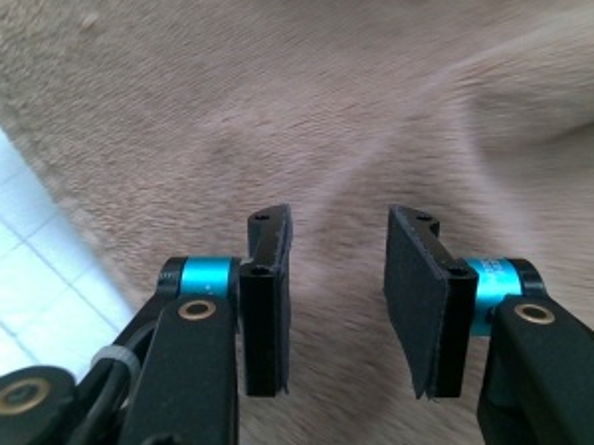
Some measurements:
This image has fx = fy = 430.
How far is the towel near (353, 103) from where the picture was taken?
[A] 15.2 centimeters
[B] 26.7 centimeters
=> A
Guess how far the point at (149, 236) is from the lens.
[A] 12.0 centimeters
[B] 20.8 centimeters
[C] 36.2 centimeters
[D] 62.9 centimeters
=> A
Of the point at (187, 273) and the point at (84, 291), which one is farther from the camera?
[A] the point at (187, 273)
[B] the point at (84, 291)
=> B
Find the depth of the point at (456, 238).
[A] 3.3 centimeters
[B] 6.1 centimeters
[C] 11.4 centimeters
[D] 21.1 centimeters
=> C
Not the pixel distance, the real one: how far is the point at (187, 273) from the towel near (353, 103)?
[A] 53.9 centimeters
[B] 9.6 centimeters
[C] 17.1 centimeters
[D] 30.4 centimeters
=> B
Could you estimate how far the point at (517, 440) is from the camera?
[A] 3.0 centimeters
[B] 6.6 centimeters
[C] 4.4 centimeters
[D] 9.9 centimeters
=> B
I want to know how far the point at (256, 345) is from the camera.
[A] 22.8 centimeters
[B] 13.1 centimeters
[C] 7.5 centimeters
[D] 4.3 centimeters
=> C
